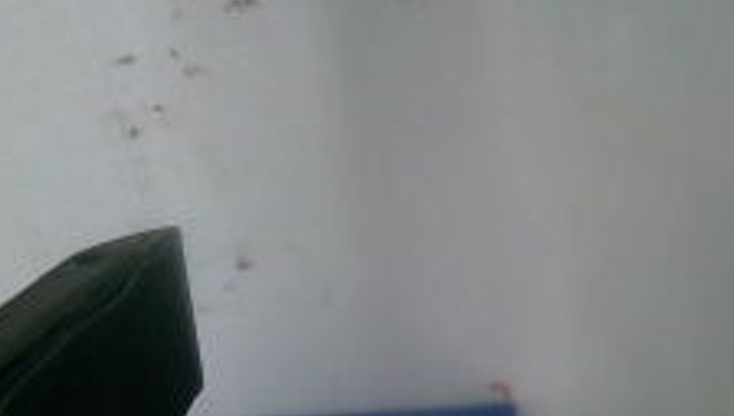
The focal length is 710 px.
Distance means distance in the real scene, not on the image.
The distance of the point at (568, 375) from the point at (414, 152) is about 0.129 m.
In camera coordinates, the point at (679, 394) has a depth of 0.320 m.
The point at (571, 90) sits 0.293 m from the camera.
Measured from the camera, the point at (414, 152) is 0.314 m away.
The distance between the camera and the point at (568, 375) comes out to 0.329 m.
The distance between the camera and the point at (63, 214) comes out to 0.358 m.
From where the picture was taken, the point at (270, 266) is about 0.344 m away.
